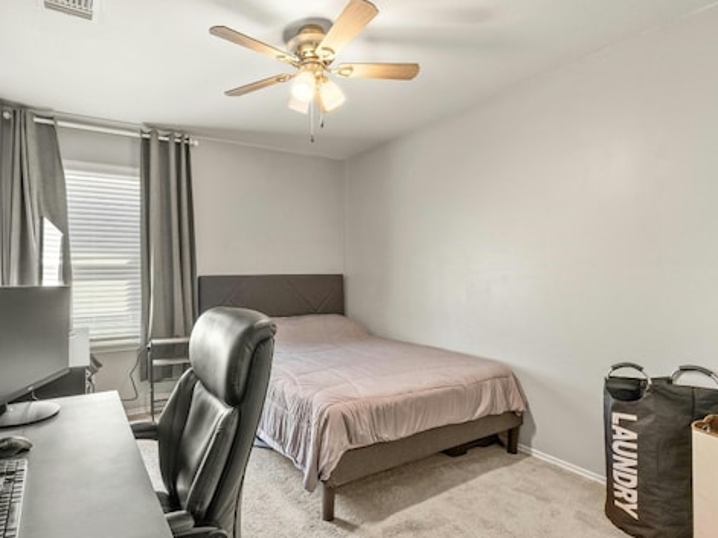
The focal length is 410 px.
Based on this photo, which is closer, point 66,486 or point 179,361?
point 66,486

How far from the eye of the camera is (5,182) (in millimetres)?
2880

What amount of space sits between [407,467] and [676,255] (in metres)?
1.96

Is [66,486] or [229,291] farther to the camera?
[229,291]

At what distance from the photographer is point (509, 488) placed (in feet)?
8.24

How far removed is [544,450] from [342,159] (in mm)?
3458

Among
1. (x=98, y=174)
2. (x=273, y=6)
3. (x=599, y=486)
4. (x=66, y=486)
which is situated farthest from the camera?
(x=98, y=174)

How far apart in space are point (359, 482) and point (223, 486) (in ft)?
5.60

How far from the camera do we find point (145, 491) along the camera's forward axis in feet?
3.10

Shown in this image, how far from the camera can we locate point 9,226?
2875 mm

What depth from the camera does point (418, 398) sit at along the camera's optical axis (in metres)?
2.38

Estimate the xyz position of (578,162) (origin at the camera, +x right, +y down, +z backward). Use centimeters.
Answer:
(135, -66, -275)

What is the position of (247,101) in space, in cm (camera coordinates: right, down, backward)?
(-86, -127, -309)

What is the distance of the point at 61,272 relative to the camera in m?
3.10

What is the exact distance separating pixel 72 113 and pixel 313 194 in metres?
2.35

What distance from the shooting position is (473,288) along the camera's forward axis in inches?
133

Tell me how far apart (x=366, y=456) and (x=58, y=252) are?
9.37 ft

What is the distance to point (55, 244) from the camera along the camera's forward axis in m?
3.08

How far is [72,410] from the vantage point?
1.50 m

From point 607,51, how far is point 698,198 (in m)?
1.02

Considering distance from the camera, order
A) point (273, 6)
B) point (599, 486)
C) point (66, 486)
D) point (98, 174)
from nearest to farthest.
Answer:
point (66, 486) → point (273, 6) → point (599, 486) → point (98, 174)

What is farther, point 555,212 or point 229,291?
point 229,291

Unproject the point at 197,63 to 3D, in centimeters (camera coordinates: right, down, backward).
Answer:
(-101, -127, -247)
